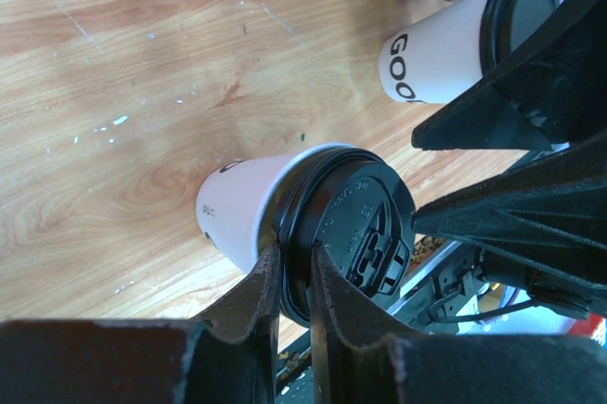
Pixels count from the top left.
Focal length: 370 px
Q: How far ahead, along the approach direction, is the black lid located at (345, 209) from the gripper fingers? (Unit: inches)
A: 0.6 inches.
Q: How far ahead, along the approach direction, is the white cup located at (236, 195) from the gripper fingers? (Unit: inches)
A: 1.8 inches.
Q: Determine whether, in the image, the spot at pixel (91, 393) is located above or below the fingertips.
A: Below.
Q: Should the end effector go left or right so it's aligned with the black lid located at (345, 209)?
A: Right.
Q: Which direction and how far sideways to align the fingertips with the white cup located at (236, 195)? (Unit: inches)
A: 1.2 inches left.
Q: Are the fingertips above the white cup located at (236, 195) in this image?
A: No.
